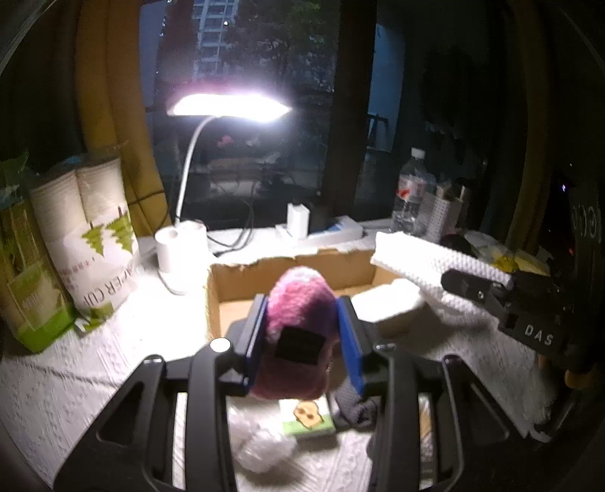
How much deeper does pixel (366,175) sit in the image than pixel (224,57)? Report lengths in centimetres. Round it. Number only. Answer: 30
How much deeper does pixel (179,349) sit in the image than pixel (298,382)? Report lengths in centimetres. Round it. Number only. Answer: 13
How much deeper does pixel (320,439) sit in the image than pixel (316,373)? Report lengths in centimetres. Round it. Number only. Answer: 6
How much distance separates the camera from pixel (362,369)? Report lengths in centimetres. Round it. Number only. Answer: 7
